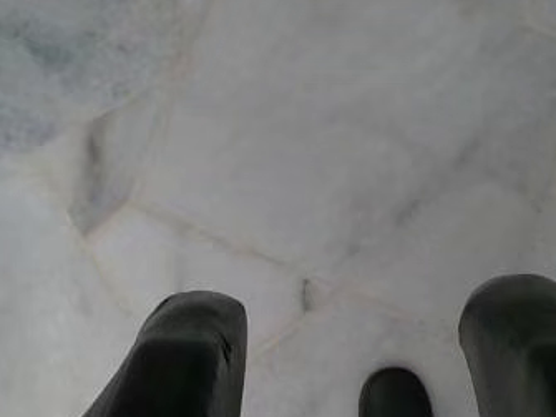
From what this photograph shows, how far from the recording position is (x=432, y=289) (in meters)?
0.634

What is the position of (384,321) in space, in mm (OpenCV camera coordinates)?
(101, 108, 632)

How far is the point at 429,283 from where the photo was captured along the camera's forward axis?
63.5cm

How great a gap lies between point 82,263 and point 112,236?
0.128 ft

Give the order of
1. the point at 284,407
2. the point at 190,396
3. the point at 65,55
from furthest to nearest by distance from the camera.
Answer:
the point at 65,55, the point at 284,407, the point at 190,396

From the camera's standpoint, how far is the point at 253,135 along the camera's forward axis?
0.670 metres

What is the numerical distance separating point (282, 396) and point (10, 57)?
0.432m

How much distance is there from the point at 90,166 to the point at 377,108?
0.287m

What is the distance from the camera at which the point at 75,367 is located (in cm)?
64.9

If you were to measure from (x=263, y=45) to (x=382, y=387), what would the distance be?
0.353m

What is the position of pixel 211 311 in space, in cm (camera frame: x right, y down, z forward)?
(-0.9, 1.4, 9.1)

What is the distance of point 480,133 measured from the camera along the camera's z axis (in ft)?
2.154

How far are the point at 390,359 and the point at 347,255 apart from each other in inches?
4.26

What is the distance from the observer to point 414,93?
66.7 cm

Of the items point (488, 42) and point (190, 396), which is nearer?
point (190, 396)

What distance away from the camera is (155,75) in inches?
27.01

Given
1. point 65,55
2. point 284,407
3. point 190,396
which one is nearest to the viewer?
point 190,396

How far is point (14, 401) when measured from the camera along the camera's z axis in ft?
2.133

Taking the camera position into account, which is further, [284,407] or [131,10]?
[131,10]

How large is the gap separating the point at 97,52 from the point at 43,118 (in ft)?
0.277

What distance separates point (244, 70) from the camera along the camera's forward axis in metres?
0.681

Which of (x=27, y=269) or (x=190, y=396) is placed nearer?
(x=190, y=396)

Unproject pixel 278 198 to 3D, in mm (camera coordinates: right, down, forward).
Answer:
(0, -9, 658)
